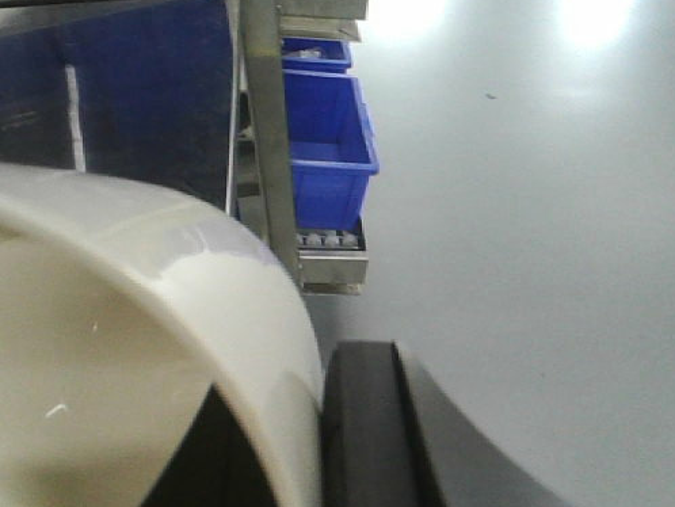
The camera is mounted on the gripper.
(1) I'd like to know the distance between the surface at (167, 209) and the surface at (620, 434). Give it in centimetres. No need to be exact. Format: JSON
Solution: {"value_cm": 126}
(2) Compare the depth of the surface at (359, 15) and the surface at (130, 6); which is closer to the camera? Format: JSON
Solution: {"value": "surface at (130, 6)"}
(3) Estimate the distance from the camera to the surface at (462, 391). Give it in centimetres. No need to be exact. Format: JSON
Solution: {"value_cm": 129}
(4) Quick one: depth of the surface at (635, 88) (centimetres)? No need to be exact. Format: JSON
Solution: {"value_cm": 197}
(5) Estimate the extra distance from the camera to the surface at (620, 434) compared with the surface at (167, 209). Give it in centimetres. No need to be exact. Format: JSON
Solution: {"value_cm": 110}
(6) Depth of the surface at (8, 285) from the viewer (centimetres)? No need to be exact. Format: JSON
Solution: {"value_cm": 15}
(7) I want to know how far the surface at (8, 285) is from the surface at (130, 6). Give it in centimetres. No need to be exact. Format: JSON
Solution: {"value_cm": 70}
